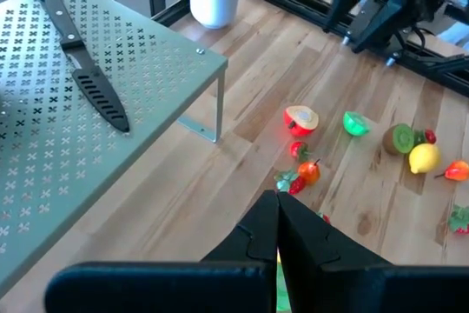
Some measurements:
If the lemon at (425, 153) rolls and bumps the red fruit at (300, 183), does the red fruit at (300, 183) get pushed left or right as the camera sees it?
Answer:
left
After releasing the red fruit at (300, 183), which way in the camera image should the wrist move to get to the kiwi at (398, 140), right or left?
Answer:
right
